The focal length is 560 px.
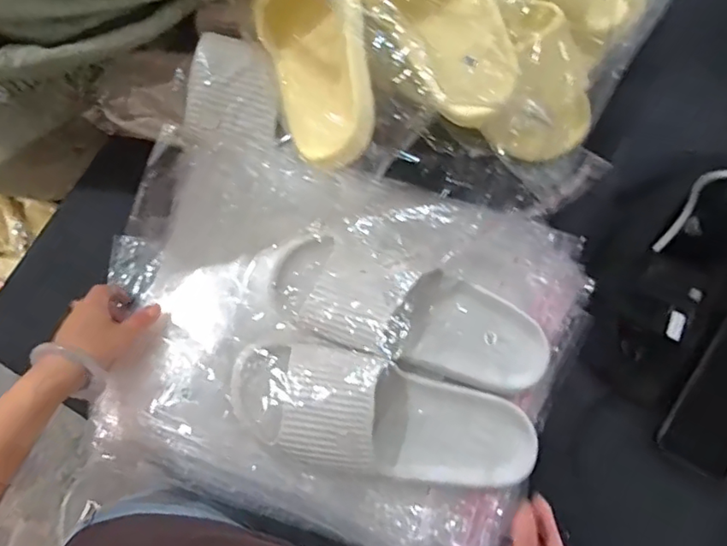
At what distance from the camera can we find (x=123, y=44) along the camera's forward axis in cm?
50.8

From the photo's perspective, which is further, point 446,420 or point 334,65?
point 446,420

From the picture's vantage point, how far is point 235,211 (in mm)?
543

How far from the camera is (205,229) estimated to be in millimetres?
549

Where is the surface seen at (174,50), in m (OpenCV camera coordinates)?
(-0.199, -0.233, 0.567)

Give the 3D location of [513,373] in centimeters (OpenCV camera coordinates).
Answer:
(14.3, 9.7, 55.2)

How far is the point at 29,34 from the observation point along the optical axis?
0.457m

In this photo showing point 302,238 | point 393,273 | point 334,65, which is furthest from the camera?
point 302,238

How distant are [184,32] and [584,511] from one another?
0.623 m

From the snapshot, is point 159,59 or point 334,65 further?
point 159,59

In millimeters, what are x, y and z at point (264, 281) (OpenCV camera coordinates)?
(-99, 9, 550)

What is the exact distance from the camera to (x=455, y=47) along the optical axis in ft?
1.660

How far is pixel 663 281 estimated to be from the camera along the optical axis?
589 millimetres

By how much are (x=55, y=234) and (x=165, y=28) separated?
0.931 feet

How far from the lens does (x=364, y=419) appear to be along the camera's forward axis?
0.482 m

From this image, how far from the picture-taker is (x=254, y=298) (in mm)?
547

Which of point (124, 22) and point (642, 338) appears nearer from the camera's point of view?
point (124, 22)

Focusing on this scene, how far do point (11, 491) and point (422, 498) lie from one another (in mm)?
1184

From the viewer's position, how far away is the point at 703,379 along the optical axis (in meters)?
0.576

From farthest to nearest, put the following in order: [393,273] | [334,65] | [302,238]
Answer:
[302,238] > [393,273] > [334,65]

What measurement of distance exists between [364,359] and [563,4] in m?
0.380

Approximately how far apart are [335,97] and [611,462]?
1.449 feet

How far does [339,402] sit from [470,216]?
0.206m
